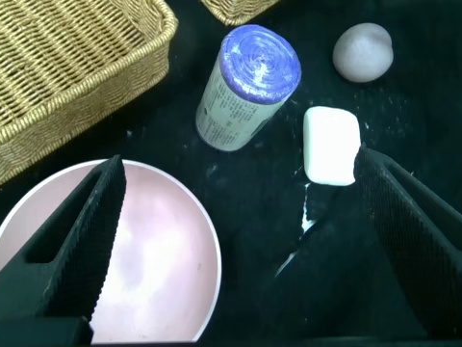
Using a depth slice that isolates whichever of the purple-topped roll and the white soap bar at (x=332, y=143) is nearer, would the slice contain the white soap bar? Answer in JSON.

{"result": "no"}

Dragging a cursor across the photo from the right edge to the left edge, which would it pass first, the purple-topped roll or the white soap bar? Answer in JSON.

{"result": "the white soap bar"}

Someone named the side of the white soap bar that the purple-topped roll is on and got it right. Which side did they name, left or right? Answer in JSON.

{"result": "left"}

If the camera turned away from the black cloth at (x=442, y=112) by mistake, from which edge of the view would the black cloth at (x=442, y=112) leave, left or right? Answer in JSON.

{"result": "right"}

